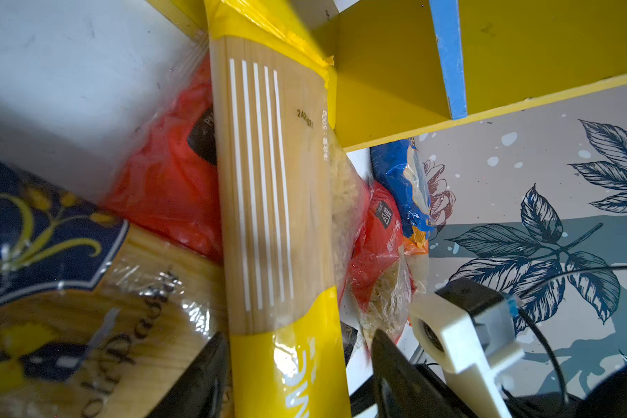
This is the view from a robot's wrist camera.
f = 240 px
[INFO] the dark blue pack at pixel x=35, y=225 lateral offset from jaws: Left 7.4 cm
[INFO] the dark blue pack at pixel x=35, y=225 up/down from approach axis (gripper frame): Up 5.3 cm
